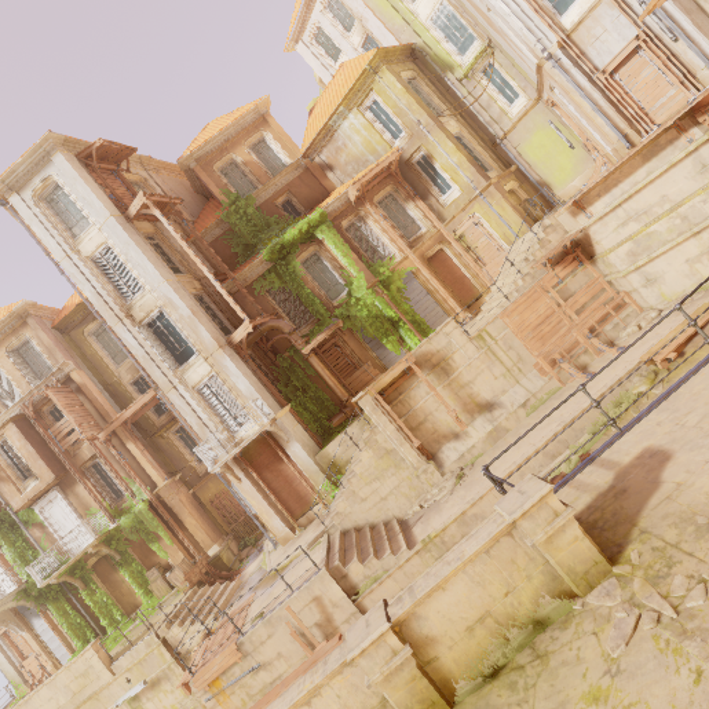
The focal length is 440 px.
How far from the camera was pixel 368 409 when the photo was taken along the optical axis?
16561 mm

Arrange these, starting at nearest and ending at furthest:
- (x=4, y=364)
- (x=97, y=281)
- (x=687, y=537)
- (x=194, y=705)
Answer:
(x=687, y=537) → (x=194, y=705) → (x=97, y=281) → (x=4, y=364)

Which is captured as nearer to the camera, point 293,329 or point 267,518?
point 267,518

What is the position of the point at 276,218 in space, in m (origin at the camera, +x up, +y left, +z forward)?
(7.73, 4.50, 24.75)

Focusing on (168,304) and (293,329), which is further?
(293,329)

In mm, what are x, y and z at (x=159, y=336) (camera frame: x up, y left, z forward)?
(827, 8979, 19732)

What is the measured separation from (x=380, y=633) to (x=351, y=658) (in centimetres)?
42

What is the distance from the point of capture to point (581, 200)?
16.1 metres

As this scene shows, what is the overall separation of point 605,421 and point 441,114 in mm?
17767

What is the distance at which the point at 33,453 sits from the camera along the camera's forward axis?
22278mm

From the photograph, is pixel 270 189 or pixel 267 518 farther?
pixel 270 189

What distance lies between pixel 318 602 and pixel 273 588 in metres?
2.79

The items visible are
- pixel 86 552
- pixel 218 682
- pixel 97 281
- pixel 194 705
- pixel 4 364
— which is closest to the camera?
pixel 218 682

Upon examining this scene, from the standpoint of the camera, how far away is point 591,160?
21.5 m

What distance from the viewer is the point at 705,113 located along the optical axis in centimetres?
1323

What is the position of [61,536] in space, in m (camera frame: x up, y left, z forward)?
(-9.56, 15.48, 22.49)

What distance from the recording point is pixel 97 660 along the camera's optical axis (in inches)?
669

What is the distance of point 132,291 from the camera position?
64.3ft

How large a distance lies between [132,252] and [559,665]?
67.0 ft

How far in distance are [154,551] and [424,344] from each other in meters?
17.9

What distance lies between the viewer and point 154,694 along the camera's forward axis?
1681 cm

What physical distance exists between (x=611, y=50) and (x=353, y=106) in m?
11.9

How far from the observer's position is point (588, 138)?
19.3 meters
